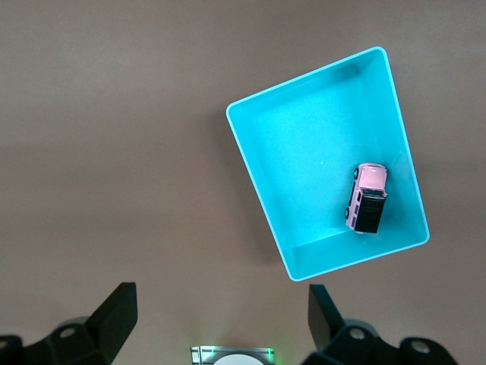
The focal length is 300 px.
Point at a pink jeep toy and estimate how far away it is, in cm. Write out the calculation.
Pixel: (363, 211)
Edge pixels: (359, 232), (375, 163)
Apparent size = √((375 - 359)² + (232 - 163)²) = 71 px
Physical size ≈ 12.7 cm
Depth = focal length × physical size / apparent size = 300 × 12.7 / 71 = 53.7 cm
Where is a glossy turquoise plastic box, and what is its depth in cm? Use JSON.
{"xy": [304, 131], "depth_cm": 54.0}
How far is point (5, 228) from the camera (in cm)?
63.0
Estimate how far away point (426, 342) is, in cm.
9.7
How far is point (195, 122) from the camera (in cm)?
54.9
